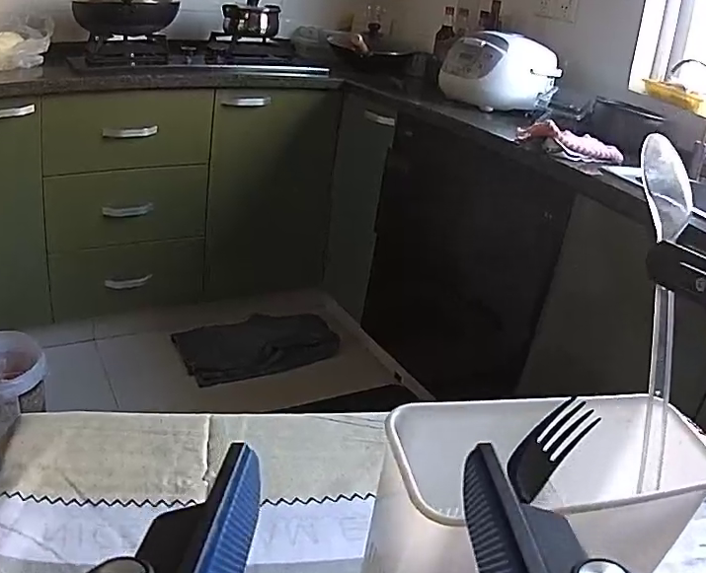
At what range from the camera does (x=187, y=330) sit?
1832 mm

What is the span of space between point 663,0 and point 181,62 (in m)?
1.384

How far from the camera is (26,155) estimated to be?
1356 millimetres

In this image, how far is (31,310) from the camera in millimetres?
1556

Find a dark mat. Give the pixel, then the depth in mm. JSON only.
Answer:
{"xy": [257, 348], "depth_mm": 1804}

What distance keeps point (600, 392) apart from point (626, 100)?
90.9 centimetres

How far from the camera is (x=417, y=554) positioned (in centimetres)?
19.8

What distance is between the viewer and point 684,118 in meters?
1.389

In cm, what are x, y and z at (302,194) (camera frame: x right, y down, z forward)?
(-15.4, -28.1, 184.5)

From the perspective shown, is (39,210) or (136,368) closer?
(39,210)

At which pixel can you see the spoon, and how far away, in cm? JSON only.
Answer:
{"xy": [666, 190], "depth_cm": 25.5}

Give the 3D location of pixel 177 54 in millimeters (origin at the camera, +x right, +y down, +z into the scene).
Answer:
(-519, -690, 1660)

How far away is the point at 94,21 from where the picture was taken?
1489 mm

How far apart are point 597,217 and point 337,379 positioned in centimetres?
93.1

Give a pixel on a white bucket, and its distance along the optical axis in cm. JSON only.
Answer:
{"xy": [2, 383], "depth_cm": 119.9}

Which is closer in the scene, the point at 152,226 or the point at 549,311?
the point at 549,311

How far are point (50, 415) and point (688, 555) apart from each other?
0.492m

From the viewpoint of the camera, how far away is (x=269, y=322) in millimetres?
1929

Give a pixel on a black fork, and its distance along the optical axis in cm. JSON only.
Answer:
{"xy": [548, 447], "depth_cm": 23.3}

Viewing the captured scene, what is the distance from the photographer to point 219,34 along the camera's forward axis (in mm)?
1813
